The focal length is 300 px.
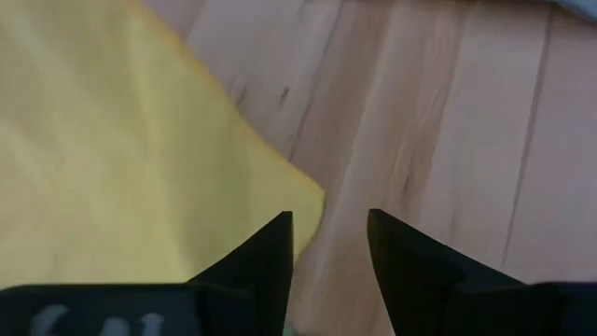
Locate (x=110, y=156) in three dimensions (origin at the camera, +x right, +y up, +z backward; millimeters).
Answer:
(-120, 10, -189)

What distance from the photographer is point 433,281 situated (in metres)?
0.06

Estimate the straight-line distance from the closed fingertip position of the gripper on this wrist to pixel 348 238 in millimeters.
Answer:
55

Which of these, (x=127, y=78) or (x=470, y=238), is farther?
(x=127, y=78)

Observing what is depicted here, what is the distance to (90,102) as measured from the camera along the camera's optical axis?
20.0 cm

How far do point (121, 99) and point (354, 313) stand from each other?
0.631 feet

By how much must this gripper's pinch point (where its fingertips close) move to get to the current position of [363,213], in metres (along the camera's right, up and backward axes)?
(0.023, -0.003, -0.053)

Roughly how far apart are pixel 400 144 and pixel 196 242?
0.13 metres

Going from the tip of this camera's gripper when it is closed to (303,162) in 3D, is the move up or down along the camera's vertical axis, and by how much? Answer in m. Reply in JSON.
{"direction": "up", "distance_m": 0.024}

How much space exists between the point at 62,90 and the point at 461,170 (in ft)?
0.85

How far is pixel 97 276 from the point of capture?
173mm

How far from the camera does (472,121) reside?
16.7 centimetres

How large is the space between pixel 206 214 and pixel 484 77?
0.18 meters

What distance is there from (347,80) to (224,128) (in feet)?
0.26

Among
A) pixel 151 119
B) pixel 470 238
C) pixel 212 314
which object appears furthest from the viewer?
pixel 151 119

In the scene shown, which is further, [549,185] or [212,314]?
[549,185]

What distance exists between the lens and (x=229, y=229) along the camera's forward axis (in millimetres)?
169

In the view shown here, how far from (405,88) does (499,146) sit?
6.0 cm

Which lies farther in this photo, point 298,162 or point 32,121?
point 32,121

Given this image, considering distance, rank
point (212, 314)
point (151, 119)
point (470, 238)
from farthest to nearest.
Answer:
point (151, 119)
point (470, 238)
point (212, 314)

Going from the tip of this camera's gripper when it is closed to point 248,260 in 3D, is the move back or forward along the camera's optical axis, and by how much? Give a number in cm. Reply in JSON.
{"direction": "back", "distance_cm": 4.1}

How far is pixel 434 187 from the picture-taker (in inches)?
6.33

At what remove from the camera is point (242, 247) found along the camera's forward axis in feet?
0.25

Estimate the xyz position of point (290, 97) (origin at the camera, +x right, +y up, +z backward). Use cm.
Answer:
(-0.7, 4.5, -18.6)

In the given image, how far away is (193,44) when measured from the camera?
20.7 cm

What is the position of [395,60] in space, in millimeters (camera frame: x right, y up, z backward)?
(57, 67, -183)

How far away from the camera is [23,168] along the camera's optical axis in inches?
7.78
